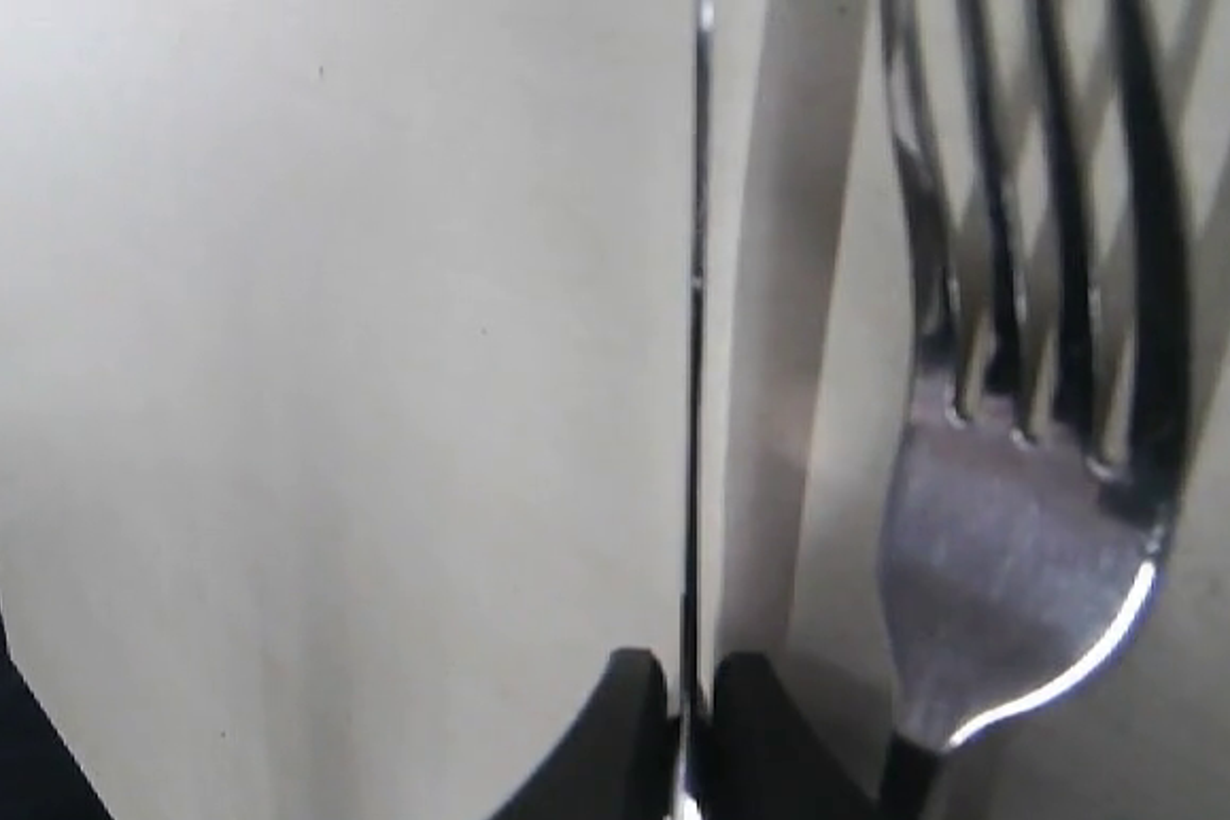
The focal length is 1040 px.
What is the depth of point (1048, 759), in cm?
9.9
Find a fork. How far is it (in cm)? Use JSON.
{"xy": [1025, 538], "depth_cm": 9.5}
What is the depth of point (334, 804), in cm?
23.9
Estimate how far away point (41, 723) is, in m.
0.62
